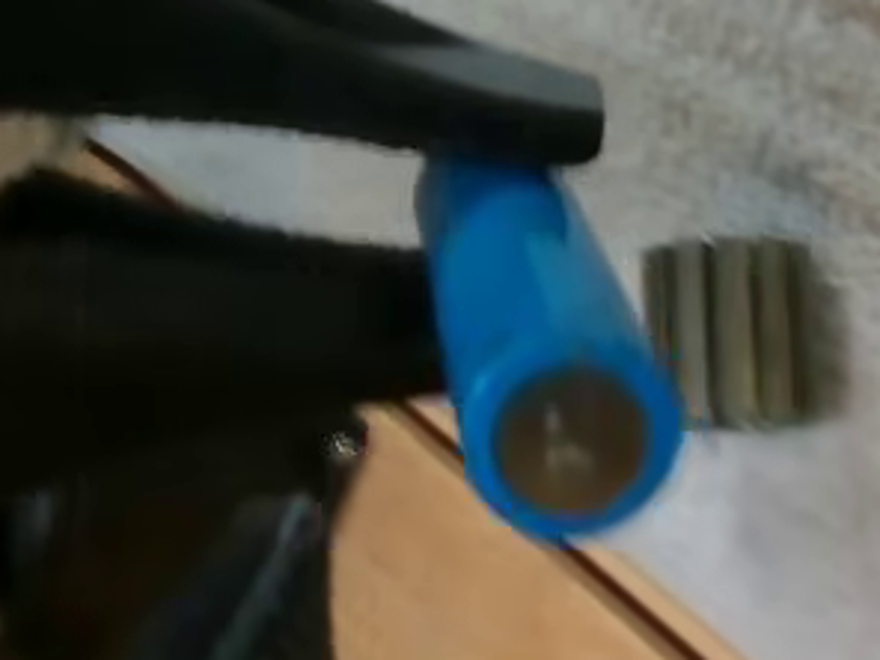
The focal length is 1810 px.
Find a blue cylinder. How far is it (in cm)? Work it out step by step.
Pixel: (560, 387)
Edges: (446, 361), (635, 320)
Span in pixels = √((635 − 446)² + (361 − 320)²) = 193 px
Physical span ≈ 1.7 cm
Distance = focal length × physical span / span in pixels = 1810 × 1.7 / 193 = 15.9 cm
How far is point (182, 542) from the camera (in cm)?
51.4
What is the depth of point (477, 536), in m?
0.498
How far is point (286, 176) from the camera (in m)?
0.589
